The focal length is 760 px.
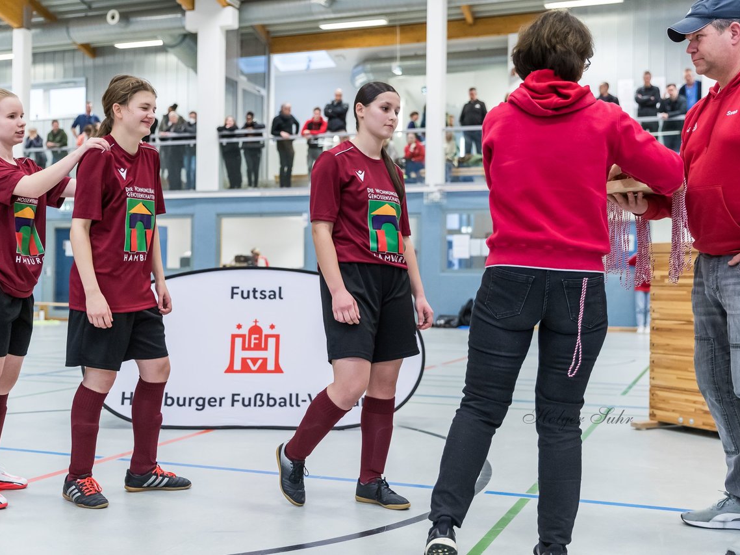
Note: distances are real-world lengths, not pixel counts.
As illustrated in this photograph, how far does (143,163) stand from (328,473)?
1.60 meters

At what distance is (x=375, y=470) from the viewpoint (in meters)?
3.04

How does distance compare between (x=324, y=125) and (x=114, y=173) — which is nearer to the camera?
(x=114, y=173)

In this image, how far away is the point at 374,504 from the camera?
299 cm

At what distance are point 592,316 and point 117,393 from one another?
3268mm

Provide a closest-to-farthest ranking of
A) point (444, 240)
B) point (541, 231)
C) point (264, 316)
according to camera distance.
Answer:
point (541, 231), point (264, 316), point (444, 240)

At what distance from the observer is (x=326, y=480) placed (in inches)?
133

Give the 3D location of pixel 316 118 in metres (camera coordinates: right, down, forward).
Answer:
(-1.23, -3.66, 17.55)

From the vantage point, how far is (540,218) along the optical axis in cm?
212

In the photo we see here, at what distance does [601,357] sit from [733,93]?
281 inches

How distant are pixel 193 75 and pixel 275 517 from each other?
66.1 feet

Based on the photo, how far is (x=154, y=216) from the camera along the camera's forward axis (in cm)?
323

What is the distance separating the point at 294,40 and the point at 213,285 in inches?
685

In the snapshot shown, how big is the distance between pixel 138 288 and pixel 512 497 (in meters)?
1.73

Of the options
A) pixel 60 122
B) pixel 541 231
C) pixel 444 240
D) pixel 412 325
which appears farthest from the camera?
pixel 60 122

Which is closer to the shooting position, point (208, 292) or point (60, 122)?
point (208, 292)

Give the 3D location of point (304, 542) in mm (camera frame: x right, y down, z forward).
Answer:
(-214, 864, 2486)

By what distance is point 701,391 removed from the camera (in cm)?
283

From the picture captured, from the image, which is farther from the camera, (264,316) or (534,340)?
(534,340)

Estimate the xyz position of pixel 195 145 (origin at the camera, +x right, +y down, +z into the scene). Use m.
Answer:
(-4.26, -3.21, 18.57)

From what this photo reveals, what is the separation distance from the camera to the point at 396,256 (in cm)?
300

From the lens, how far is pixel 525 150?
6.99 feet

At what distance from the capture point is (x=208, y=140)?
18.4m
